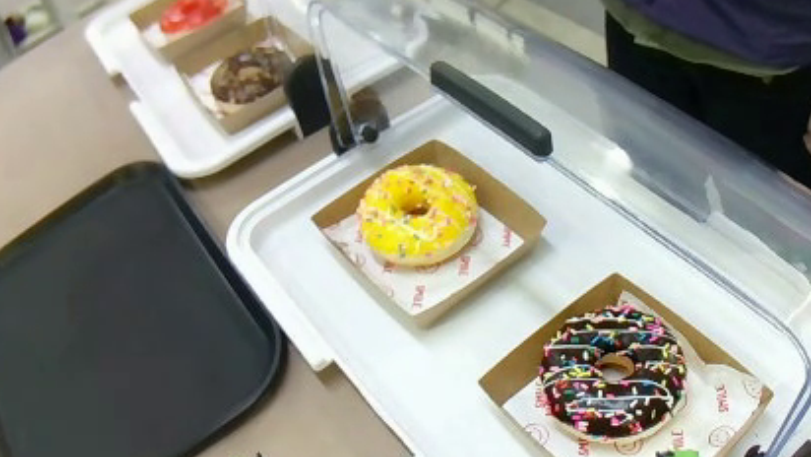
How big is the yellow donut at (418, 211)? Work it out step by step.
True size ≈ 9.2 cm
Edges: (359, 215), (477, 215)
Apparent size = 477 - 359 = 118 px
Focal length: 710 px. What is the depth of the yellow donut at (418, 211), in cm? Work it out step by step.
Depth = focal length · true size / apparent size = 710 · 9.2 / 118 = 55.4 cm
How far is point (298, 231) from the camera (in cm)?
58.1
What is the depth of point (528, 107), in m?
0.396
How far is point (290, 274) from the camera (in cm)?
55.2
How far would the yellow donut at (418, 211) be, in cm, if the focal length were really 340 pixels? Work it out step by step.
Depth = focal length · true size / apparent size = 340 · 9.2 / 118 = 26.5 cm
